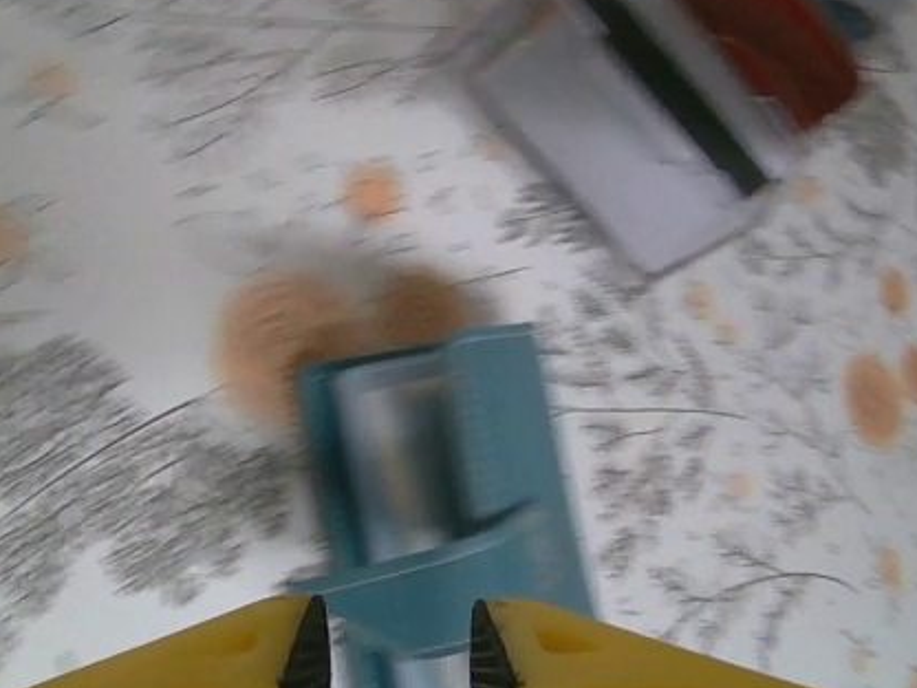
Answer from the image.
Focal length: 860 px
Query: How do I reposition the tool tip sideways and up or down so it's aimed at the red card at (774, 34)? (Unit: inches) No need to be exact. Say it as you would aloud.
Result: right: four inches, up: one inch
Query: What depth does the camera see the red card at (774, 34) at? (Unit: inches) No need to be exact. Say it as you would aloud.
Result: ten inches
